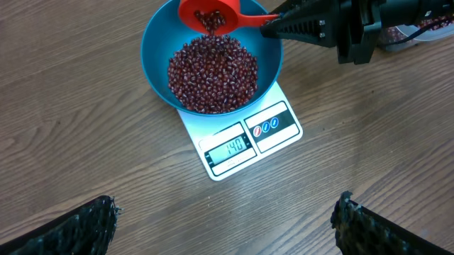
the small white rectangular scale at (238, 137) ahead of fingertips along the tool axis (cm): 22
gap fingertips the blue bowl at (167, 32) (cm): 28
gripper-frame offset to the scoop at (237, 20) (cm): 1 to the right, 7 up, 20 forward
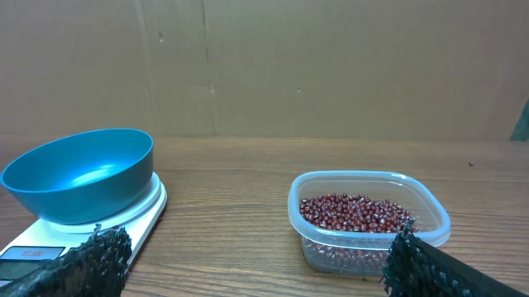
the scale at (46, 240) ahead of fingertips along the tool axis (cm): 17
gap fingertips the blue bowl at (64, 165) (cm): 41
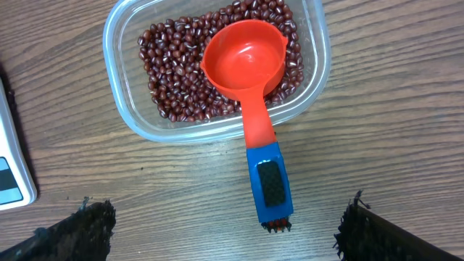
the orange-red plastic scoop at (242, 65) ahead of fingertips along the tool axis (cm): 13
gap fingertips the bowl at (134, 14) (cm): 17
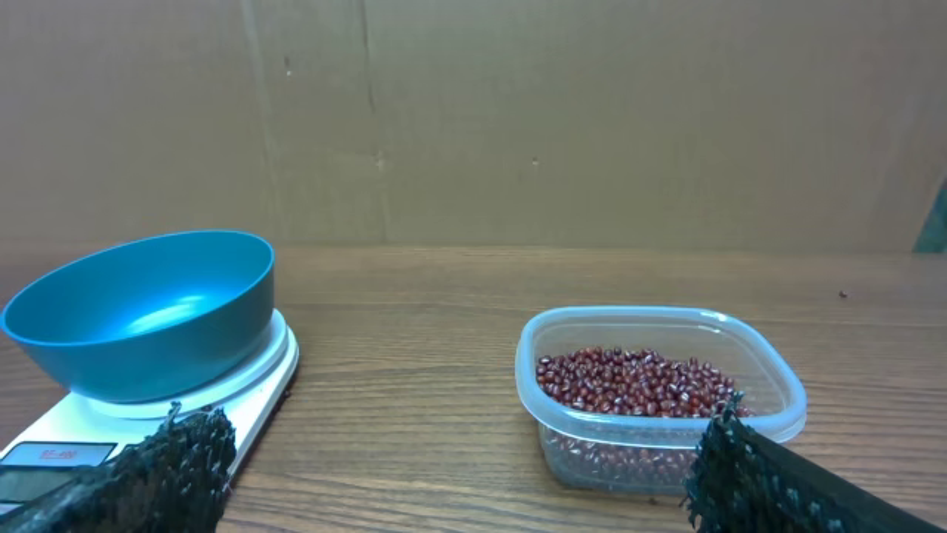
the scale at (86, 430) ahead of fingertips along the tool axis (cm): 17
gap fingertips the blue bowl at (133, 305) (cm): 41
